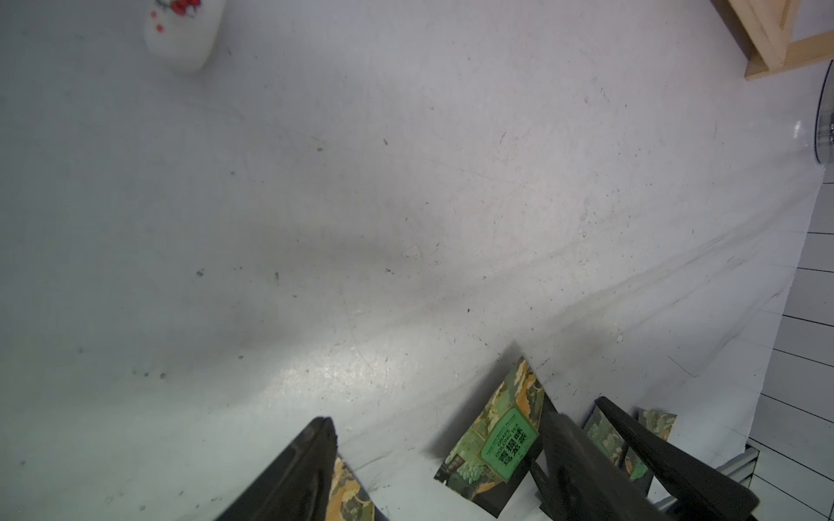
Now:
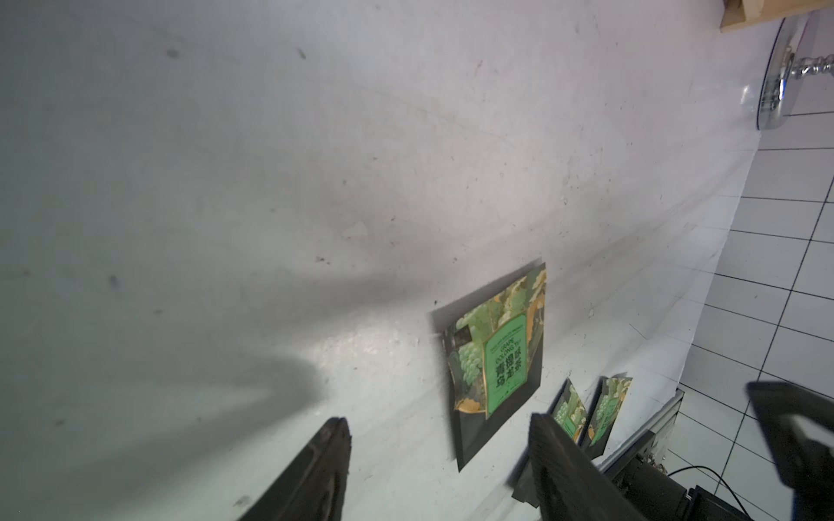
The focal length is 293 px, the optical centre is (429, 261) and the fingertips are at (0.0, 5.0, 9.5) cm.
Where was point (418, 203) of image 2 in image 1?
[455, 234]
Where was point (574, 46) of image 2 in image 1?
[584, 112]
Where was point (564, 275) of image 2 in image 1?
[586, 300]
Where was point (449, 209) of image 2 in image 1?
[480, 238]
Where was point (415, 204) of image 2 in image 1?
[453, 234]
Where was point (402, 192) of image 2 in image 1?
[444, 226]
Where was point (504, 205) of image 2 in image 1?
[525, 236]
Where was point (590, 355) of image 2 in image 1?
[622, 382]
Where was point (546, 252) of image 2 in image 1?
[567, 277]
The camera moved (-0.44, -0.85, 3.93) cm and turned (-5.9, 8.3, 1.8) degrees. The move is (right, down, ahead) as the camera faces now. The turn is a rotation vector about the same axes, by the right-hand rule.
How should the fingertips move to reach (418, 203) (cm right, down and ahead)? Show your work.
Match in image 1: (455, 234)
Lens distortion: small
With the camera's turn undone = (455, 234) rotated by (5.9, -8.3, -1.8) degrees = (411, 203)
Disparity in x = 411 − 418 = -7 px, too small to triangulate
Estimated depth ≈ 10.9 cm
Right of the camera ≈ -0.4 cm
Down from the camera ≈ -2.0 cm
Offset = (right, down, depth) − fingertips = (-0.4, -2.0, 10.9) − (0.0, 5.0, 9.5) = (-0.4, -7.0, 1.4) cm
Between the fingers? no
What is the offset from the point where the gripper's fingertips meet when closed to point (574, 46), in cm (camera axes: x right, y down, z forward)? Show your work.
Match in image 1: (584, 112)
Lens distortion: small
With the camera's turn undone = (584, 112) rotated by (5.9, -8.3, -1.8) degrees = (535, 79)
Disparity in x = 535 − 574 = -39 px
Pixels from centre = 535 − 429 = 106 px
Depth = (focal length × move right − pixels from centre × move ahead) / disparity = (293 × (-0.44) − 106 × 3.93) / (-39) = (-128.92 − 416.58) / (-39) = -545.5 / (-39) = 14.0 cm
Right of the camera ≈ 6.9 cm
Down from the camera ≈ -9.7 cm
Offset = (right, down, depth) − fingertips = (6.9, -9.7, 14.0) − (0.0, 5.0, 9.5) = (6.9, -14.7, 4.5) cm
Between the fingers? no
